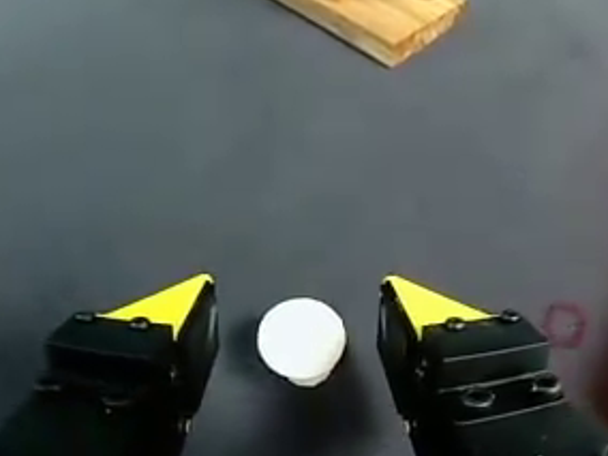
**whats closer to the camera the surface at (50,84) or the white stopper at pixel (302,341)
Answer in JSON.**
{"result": "white stopper at pixel (302,341)"}

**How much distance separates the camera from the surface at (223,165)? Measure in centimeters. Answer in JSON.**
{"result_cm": 17.1}

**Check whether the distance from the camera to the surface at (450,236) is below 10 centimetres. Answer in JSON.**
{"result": false}

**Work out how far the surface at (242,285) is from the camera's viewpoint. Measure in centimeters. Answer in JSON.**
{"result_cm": 14.6}

